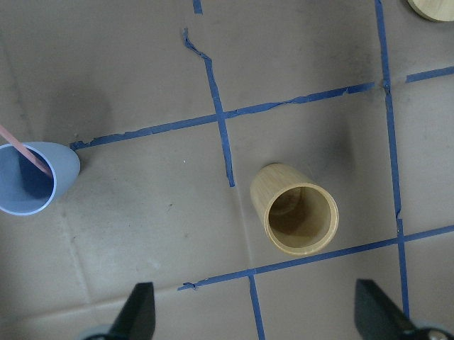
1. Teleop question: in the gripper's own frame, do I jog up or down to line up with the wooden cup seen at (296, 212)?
Move the gripper down.
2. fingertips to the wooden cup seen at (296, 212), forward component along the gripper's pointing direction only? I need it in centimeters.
29.1 centimeters forward.
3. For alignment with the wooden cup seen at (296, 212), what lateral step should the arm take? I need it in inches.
Estimate: 3.2 inches right.
